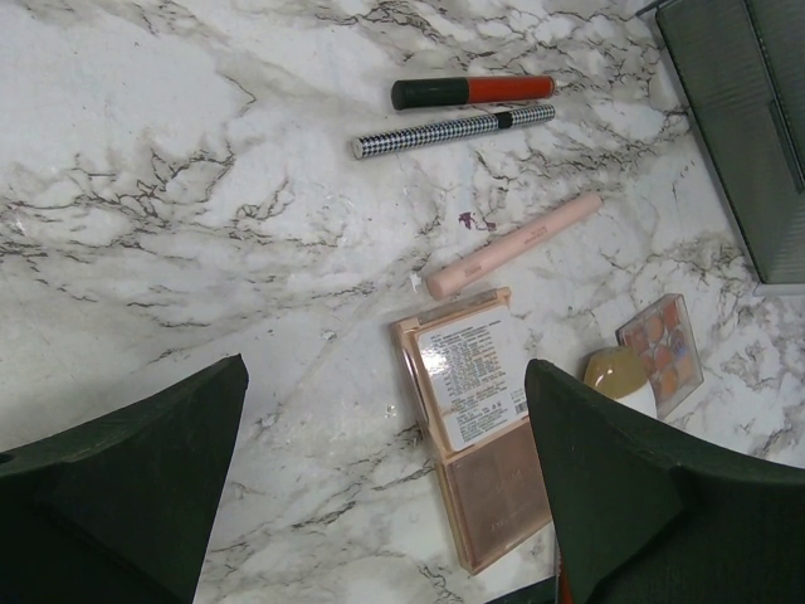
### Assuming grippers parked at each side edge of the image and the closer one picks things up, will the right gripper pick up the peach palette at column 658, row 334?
yes

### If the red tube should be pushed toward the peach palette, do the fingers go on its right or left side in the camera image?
left

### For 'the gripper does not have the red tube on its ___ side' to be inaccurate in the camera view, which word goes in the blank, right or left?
right

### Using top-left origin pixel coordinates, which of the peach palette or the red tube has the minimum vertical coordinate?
the red tube

